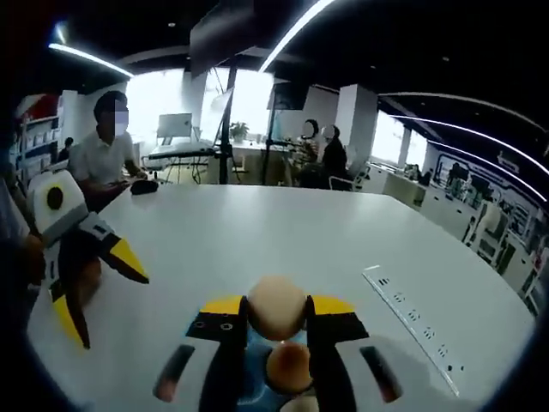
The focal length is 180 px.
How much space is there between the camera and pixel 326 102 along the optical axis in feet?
12.69

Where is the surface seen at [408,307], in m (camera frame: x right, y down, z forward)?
(0.202, 0.145, 0.195)

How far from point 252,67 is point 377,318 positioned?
4.61 metres

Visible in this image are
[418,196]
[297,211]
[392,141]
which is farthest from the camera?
[392,141]

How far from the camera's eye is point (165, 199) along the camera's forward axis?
42.7cm

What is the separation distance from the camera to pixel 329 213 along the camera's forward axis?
49.9 centimetres

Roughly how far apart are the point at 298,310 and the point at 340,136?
435.5 centimetres

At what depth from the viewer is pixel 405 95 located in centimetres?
272.1

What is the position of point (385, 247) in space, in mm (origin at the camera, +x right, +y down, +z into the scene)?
(250, 78, 358)

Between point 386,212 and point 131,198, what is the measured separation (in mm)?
858

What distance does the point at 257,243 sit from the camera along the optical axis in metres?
0.32

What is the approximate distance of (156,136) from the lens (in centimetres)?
322.8

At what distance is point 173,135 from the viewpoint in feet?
11.01

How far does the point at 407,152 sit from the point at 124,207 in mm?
6800

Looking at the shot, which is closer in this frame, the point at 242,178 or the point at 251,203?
the point at 251,203

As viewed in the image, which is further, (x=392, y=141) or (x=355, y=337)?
(x=392, y=141)

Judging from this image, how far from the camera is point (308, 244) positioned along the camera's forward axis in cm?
33.8
